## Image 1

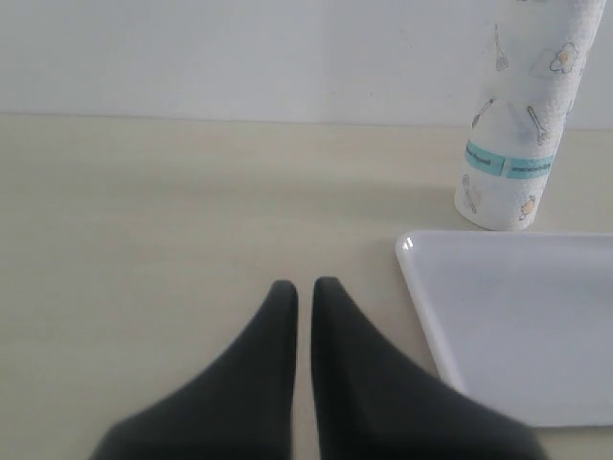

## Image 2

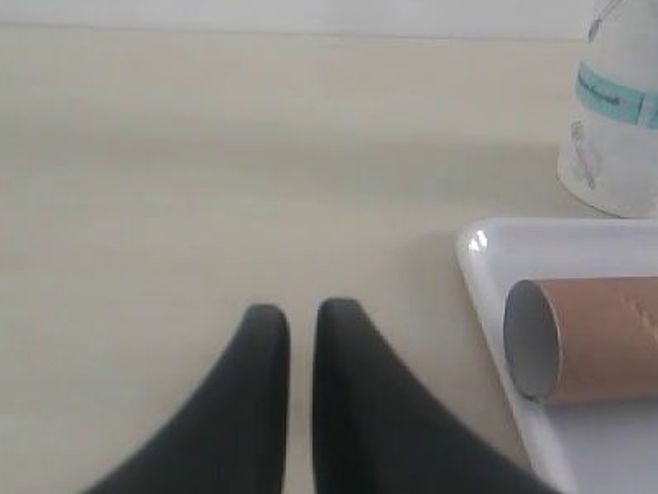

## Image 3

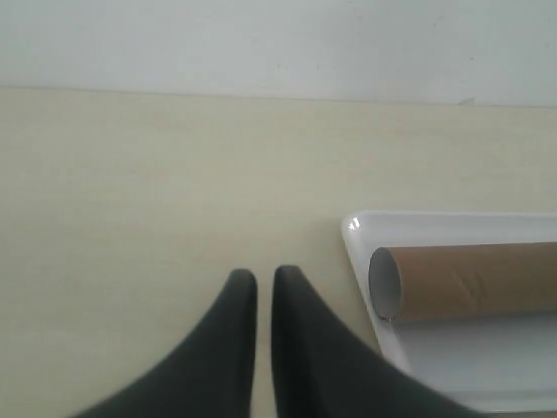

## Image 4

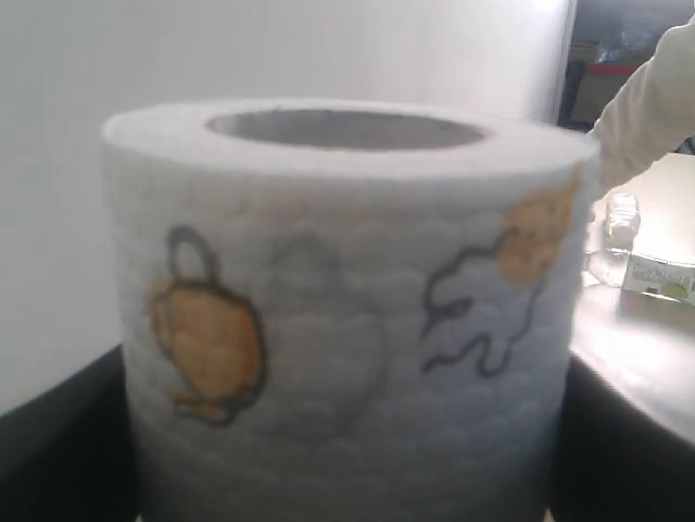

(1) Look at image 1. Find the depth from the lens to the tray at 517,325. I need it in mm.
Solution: 362
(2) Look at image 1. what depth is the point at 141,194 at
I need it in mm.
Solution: 507
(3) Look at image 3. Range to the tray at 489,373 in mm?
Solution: 330
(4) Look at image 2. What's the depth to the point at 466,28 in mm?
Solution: 683
